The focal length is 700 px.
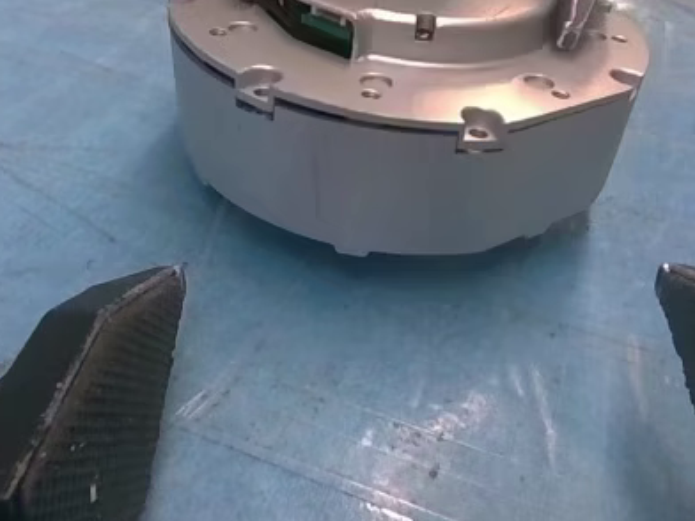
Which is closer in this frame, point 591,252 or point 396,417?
point 396,417

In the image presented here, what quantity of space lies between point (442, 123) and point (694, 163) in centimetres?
9.5

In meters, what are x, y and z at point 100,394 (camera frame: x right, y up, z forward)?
(-0.025, -0.014, 0.072)

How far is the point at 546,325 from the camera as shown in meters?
0.123

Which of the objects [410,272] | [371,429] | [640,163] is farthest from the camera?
[640,163]

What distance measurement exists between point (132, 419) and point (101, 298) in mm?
15

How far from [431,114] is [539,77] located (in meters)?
0.024

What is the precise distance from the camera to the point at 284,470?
0.321 feet

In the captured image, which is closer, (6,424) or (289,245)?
(6,424)

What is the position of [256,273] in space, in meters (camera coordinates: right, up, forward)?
(-0.016, -0.002, 0.125)

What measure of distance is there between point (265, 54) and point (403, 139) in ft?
0.093

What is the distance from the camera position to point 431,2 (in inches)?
4.59

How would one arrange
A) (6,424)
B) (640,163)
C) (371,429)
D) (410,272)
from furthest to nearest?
(640,163) > (410,272) > (371,429) > (6,424)

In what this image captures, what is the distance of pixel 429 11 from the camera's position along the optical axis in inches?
4.45

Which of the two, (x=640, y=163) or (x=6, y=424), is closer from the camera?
(x=6, y=424)

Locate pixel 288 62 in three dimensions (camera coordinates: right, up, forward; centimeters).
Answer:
(-1.0, 3.2, 11.1)

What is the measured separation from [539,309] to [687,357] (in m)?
0.032

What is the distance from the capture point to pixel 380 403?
0.108 m

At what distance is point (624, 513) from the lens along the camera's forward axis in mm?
98

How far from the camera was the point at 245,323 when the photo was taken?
0.380ft

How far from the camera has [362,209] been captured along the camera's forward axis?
0.367 ft

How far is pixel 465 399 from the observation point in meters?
0.110

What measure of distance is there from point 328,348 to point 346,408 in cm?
1.2
